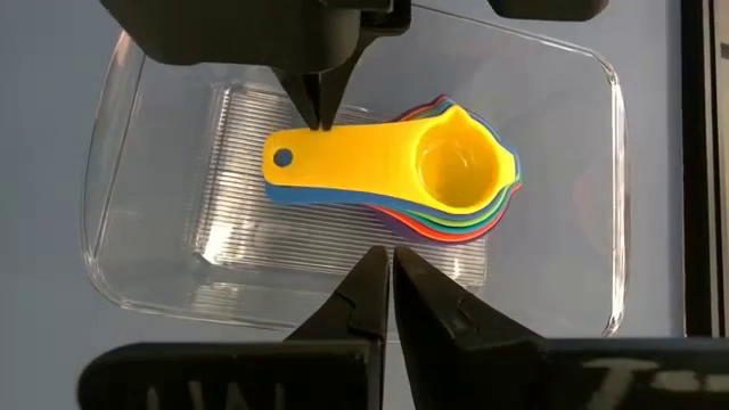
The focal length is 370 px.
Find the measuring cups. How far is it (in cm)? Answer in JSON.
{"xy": [393, 171], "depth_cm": 18.9}
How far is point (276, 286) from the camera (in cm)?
24.4
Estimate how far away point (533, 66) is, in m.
0.311
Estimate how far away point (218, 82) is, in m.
0.255
